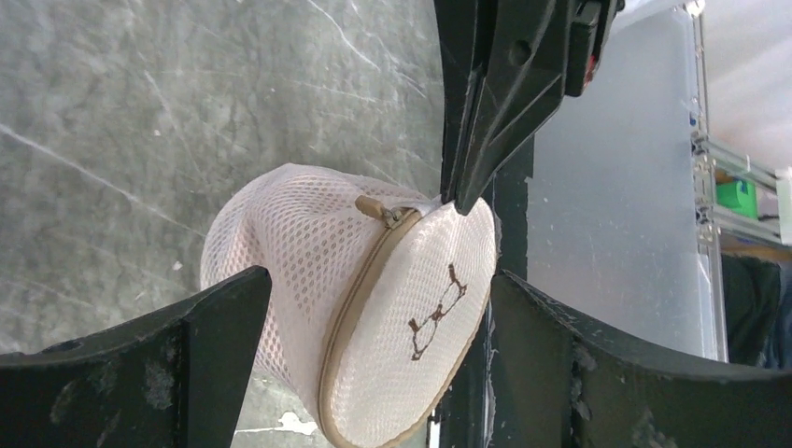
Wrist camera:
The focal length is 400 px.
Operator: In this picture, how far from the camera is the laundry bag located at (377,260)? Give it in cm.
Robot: ~17.4 cm
